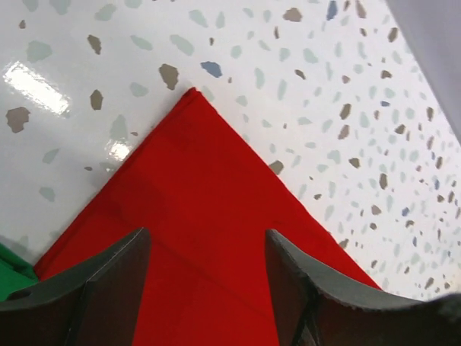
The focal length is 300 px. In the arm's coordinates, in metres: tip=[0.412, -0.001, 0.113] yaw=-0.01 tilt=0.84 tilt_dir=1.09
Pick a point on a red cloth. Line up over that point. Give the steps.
Red cloth: pixel (195, 184)
Where the gripper would land: (153, 203)
Offset right in the image ≈ 0.036 m
Offset up in the image ≈ 0.013 m
Image right, in the arm's axes = (cos(yaw), sin(yaw)) = (cos(-0.01), sin(-0.01)) = (1.000, -0.010)
Image up, in the arm's axes = (-sin(yaw), cos(yaw)) = (0.010, 1.000)
Move = offset right × image right + offset up × image up = 0.036 × (1.000, -0.010) + 0.013 × (0.010, 1.000) = (0.036, 0.013) m
Goal = tip + move = (0.412, -0.001) + (0.036, 0.013) = (0.448, 0.012) m
Length of the move = √(0.036² + 0.013²) = 0.038 m
Lined up before moving (within 0.02 m)? 0.038 ≥ 0.02, so no
